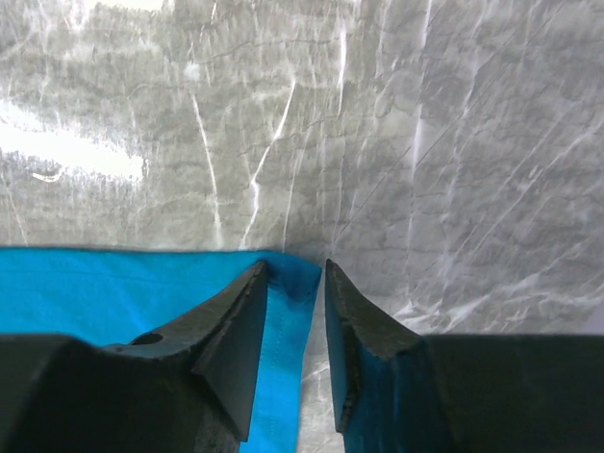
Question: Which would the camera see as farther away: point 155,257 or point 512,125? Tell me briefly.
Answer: That would be point 155,257.

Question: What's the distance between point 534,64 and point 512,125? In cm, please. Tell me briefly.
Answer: My estimate is 2.0 cm.

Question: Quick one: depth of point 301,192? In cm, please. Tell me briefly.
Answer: Roughly 13.9 cm.

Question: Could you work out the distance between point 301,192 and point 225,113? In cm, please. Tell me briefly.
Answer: Roughly 3.8 cm in a straight line.

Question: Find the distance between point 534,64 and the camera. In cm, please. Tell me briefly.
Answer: Somewhere near 11.9 cm.

